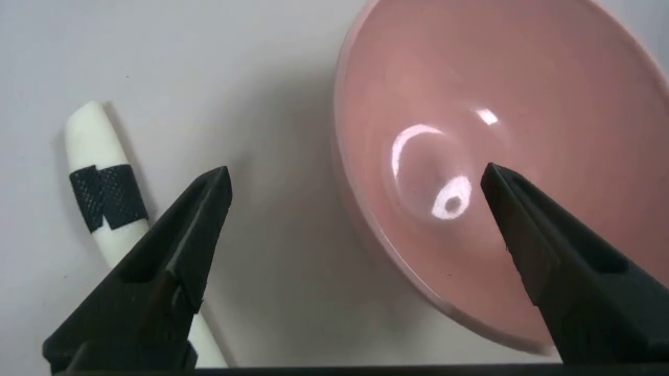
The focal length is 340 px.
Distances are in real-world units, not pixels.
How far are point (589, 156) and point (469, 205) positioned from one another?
2.31 inches

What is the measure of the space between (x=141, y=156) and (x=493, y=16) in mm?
181

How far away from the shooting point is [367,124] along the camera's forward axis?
0.523 feet

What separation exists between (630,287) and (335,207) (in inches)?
4.84

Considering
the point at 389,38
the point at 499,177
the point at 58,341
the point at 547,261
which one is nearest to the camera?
the point at 58,341

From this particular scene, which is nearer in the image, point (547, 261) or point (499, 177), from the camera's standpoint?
point (547, 261)

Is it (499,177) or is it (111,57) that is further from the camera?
(111,57)

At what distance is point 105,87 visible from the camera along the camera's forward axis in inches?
6.56

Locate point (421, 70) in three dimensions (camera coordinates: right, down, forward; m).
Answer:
(0.044, -0.061, 0.171)

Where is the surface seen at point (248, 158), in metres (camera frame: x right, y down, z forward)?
(-0.043, -0.017, 0.172)

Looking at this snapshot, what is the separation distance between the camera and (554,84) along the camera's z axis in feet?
0.557

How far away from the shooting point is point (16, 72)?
0.525ft

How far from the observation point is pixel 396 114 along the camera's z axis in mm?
172

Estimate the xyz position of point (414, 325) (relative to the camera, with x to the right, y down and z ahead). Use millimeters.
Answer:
(40, 66, 170)

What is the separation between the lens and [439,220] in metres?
0.173

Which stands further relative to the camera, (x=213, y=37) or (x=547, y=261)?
(x=213, y=37)

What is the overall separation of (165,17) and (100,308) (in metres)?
0.171

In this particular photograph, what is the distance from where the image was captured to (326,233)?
172 millimetres

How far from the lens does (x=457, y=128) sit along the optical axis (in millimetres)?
184

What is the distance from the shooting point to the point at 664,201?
0.135 m

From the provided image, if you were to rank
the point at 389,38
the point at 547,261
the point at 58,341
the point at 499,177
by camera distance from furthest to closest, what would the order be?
the point at 389,38
the point at 499,177
the point at 547,261
the point at 58,341

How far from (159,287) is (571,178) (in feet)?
0.593

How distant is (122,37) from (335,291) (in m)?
0.169
